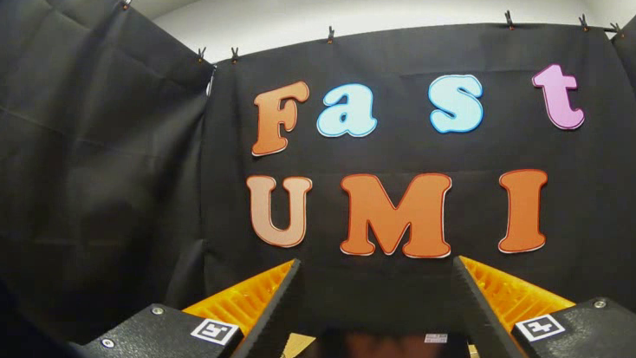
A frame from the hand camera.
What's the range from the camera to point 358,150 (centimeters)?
89.9 centimeters
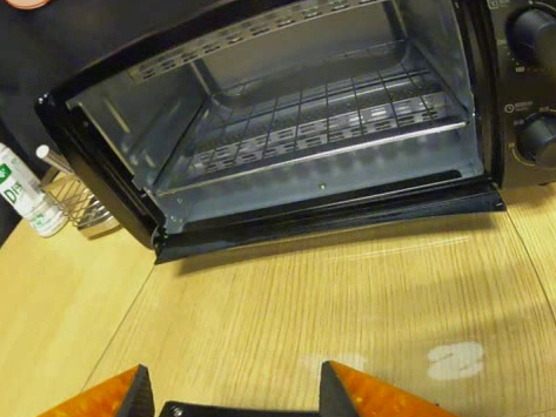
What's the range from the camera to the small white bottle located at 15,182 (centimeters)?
41.6 centimeters
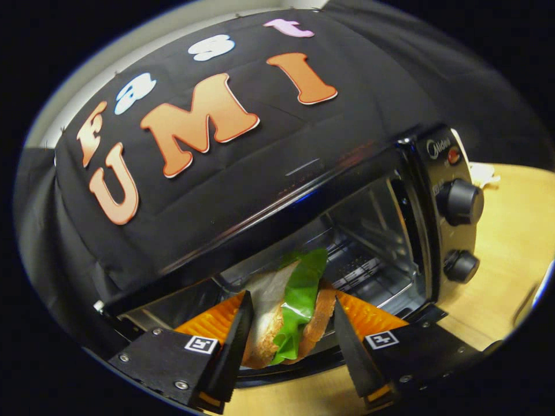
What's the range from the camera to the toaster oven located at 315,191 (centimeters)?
7.2 centimeters
